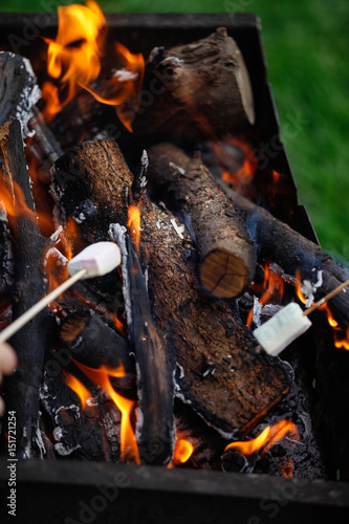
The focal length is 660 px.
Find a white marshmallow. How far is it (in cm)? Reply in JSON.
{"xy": [282, 329], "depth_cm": 46.2}
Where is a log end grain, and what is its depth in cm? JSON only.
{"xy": [223, 274], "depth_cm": 48.1}
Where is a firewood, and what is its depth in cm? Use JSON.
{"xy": [177, 296], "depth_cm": 50.1}
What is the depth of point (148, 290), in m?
0.503
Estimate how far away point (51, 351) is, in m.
0.491
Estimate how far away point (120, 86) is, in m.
0.649
